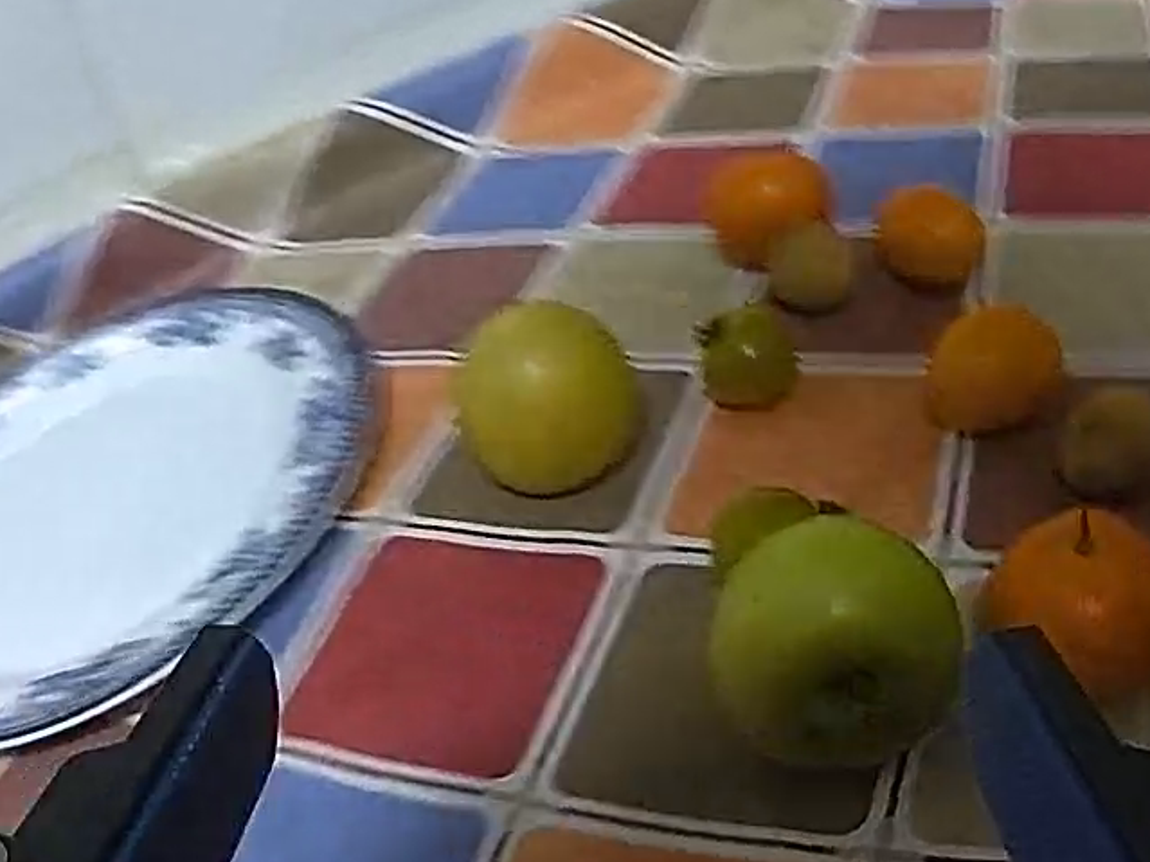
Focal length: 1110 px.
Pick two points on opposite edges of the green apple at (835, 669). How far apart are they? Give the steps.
Real size ~ 4.8 cm
Edge pixels: (835, 515), (835, 767)
Size in the image = 767 - 515 = 252 px
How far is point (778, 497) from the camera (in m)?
0.247
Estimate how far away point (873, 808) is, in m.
0.202
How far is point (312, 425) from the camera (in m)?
0.336
